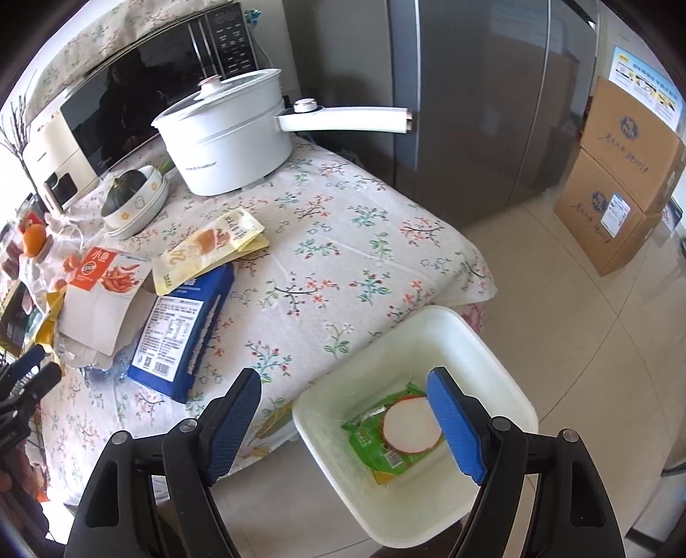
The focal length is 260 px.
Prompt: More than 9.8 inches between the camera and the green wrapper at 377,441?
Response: yep

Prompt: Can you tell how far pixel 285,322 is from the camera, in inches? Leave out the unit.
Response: 10.2

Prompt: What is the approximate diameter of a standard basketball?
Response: About 24 centimetres.

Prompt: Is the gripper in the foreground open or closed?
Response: The gripper is open.

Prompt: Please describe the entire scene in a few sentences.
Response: A table covered with a floral cloth holds a white long-handled pot, a microwave, bowls and several packages. A pale plastic bin containing a green packet and a round white item stands beside the table, with gripper fingers in the foreground. Behind them are a large dark grey appliance and two stacked cardboard boxes on a tiled floor.

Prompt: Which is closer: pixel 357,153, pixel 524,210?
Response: pixel 357,153

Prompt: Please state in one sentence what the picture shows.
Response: The picture shows a robotic gripper in front of a table with a floral cloth, on which a white pot and various food packages rest, with a pale plastic bin beside it.

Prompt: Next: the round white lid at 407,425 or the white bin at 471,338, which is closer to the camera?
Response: white bin

